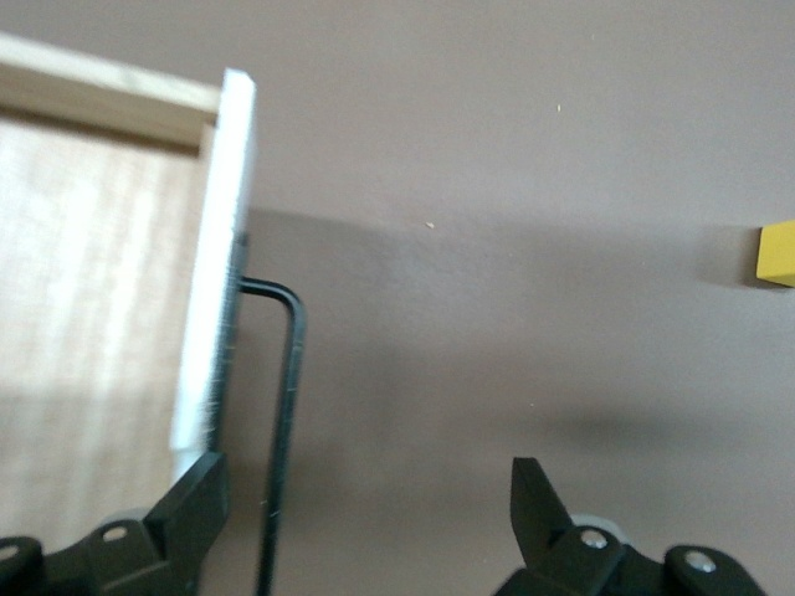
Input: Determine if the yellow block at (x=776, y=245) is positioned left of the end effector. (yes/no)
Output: no
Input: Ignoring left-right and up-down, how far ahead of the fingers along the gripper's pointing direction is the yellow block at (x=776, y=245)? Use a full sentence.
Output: The approach depth from the fingertips to the yellow block at (x=776, y=245) is about 26.7 cm.
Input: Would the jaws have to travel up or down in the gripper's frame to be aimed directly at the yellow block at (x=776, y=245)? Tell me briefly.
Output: You'd move up.
